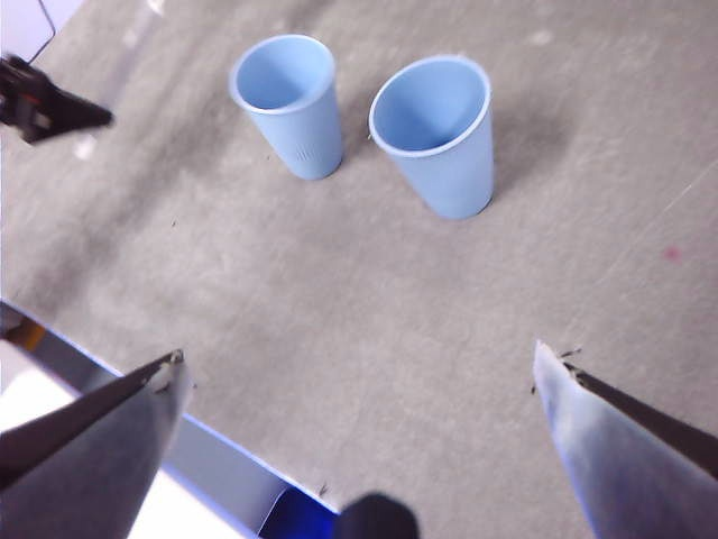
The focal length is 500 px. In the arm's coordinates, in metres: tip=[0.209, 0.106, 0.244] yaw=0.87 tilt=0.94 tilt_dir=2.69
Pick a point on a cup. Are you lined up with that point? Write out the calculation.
Cup: pixel (283, 78)
Going straight down, the gripper lands at: (478, 485)
Offset right in the image ≈ -0.124 m
Offset up in the image ≈ 0.321 m
Image right, in the arm's axes = (cos(yaw), sin(yaw)) = (cos(0.87), sin(0.87)) = (0.645, 0.764)
Image up, in the arm's axes = (-sin(yaw), cos(yaw)) = (-0.764, 0.645)
Move = offset right × image right + offset up × image up = -0.124 × (0.645, 0.764) + 0.321 × (-0.764, 0.645) = (-0.325, 0.112) m
Target = tip + move = (0.209, 0.106) + (-0.325, 0.112) = (-0.116, 0.218) m
Distance to move = √((-0.325)² + 0.112²) = 0.344 m
Lined up (within 0.02 m)? 0.344 ≥ 0.02, so no
